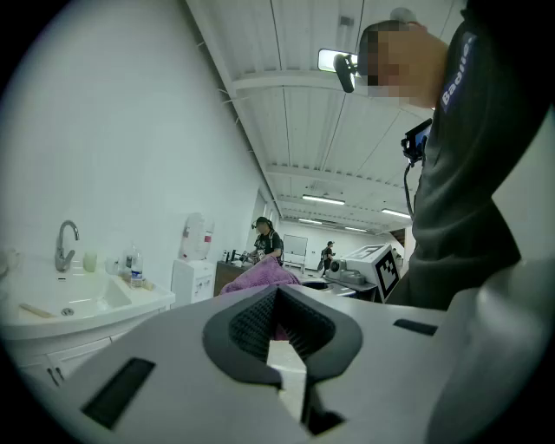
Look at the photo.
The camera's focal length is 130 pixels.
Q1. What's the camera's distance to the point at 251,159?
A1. It's about 244.7 centimetres away.

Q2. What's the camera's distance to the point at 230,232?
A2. It's about 213.3 centimetres away.

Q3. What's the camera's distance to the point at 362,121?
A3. It's about 134.9 centimetres away.

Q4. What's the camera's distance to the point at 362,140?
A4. It's about 167.0 centimetres away.

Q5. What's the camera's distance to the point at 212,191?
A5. It's about 152.7 centimetres away.

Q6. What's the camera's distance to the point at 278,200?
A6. It's about 446.3 centimetres away.

